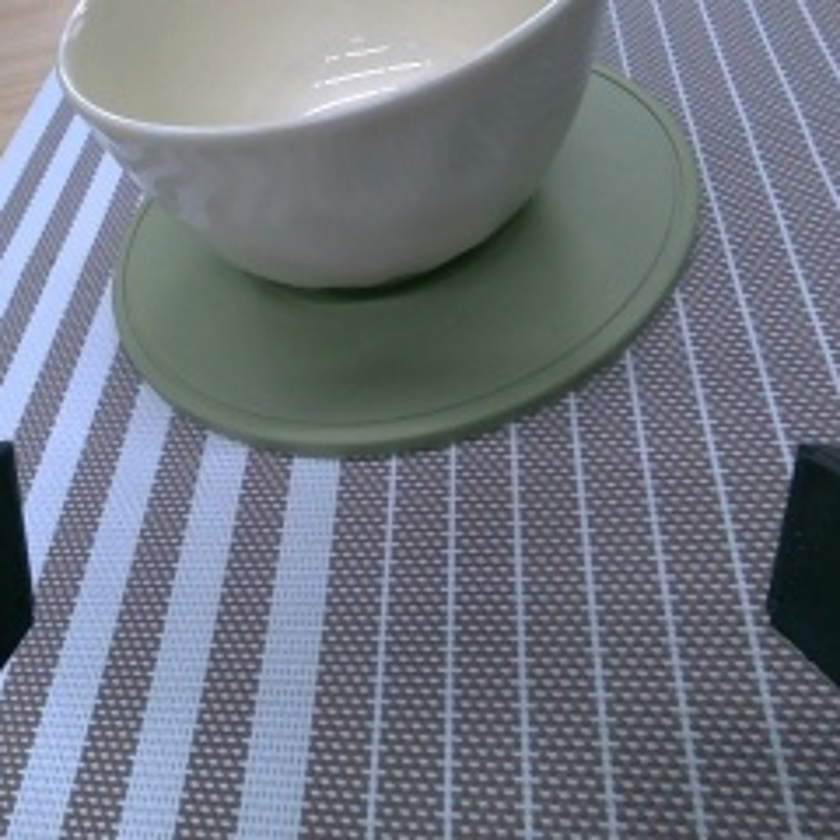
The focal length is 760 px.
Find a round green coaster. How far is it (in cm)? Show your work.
Pixel: (418, 341)
Endpoints: (137, 370), (698, 204)
Span in the image = √((698 - 137)² + (370 - 204)²) = 585 px
Real span ≈ 14.4 cm
Distance = focal length × real span / span in the image = 760 × 14.4 / 585 = 18.7 cm
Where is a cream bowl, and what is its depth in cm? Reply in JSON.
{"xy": [330, 120], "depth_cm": 12.5}
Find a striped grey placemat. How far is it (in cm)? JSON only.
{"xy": [470, 645], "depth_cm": 13.9}
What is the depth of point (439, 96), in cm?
12.6
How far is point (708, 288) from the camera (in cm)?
17.2
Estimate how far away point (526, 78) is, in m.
0.13
